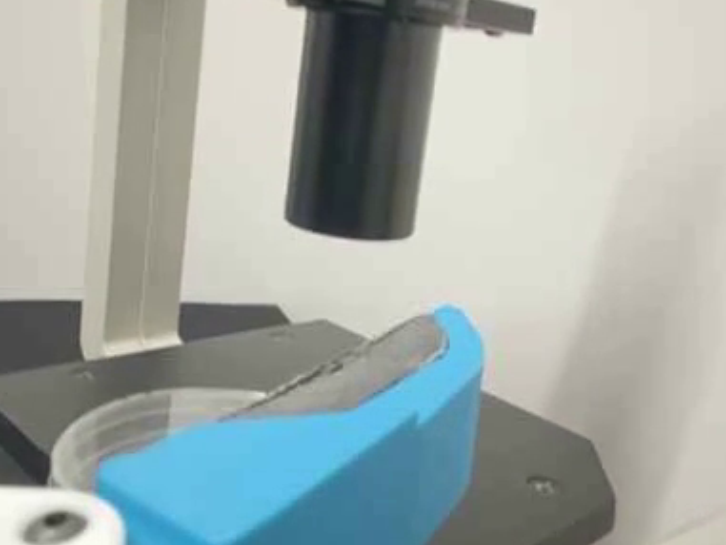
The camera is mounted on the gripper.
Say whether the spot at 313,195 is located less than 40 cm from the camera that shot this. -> yes
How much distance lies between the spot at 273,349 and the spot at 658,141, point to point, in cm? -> My estimate is 22.4 cm.
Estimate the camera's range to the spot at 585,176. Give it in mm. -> Its depth is about 450 mm.
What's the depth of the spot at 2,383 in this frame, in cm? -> 30.5 cm, roughly.
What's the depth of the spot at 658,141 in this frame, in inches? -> Looks like 16.7 in.
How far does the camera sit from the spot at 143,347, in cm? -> About 38.3 cm from the camera.
